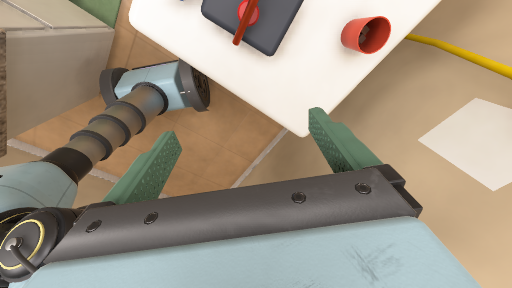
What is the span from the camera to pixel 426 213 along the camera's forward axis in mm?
549

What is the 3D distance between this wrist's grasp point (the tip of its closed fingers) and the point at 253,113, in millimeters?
1366

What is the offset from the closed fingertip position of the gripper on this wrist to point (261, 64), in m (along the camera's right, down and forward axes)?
(0.026, -0.203, 0.336)

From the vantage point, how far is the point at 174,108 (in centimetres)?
105.7

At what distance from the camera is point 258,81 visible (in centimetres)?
51.3

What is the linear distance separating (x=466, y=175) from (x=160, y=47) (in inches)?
62.65

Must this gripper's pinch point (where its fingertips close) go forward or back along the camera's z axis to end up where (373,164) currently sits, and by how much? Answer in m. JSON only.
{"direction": "back", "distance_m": 0.069}

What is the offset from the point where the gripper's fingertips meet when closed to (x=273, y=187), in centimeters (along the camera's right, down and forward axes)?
(1.8, 2.7, -8.7)

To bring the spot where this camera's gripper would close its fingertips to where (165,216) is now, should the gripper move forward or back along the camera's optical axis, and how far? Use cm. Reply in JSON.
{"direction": "back", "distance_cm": 9.1}

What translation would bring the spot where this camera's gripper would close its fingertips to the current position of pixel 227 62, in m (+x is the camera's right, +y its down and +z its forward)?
(-0.064, -0.206, 0.329)

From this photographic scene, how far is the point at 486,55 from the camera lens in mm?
613

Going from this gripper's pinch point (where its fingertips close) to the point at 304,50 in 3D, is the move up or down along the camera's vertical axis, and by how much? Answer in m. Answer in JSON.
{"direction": "up", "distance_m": 0.234}

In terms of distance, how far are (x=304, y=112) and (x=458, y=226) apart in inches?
20.14

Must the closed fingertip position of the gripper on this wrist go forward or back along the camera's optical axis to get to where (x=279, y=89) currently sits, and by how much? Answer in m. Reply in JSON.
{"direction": "forward", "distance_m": 0.376}

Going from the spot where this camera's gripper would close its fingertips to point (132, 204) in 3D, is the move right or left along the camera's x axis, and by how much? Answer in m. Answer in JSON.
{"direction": "left", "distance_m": 0.035}

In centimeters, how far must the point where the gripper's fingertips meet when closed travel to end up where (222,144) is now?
152.8

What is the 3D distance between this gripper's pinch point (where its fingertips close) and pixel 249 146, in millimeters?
1527

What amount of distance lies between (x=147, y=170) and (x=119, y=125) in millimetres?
749

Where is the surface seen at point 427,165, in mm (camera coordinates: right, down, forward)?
(574, 72, 604)

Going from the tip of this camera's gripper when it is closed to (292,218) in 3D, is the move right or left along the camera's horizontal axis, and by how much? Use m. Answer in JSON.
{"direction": "right", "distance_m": 0.022}
